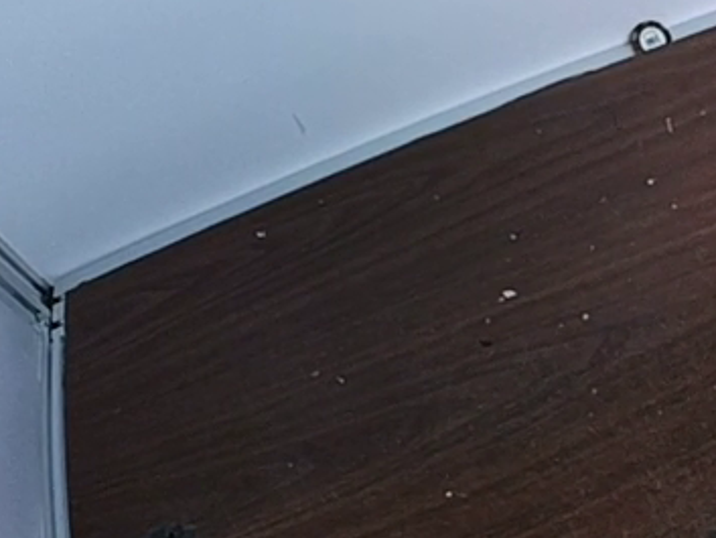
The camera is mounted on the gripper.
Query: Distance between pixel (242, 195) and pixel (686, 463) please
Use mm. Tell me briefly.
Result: The distance from pixel (242, 195) to pixel (686, 463) is 419 millimeters.
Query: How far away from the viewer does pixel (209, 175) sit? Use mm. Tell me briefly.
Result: Seen from the camera, pixel (209, 175) lies at a depth of 588 millimeters.
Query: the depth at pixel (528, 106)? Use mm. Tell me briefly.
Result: Relative to the camera, pixel (528, 106) sits at a depth of 547 millimeters.
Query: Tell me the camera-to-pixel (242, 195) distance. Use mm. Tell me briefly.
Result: In this image, the depth of pixel (242, 195) is roughly 596 millimeters.
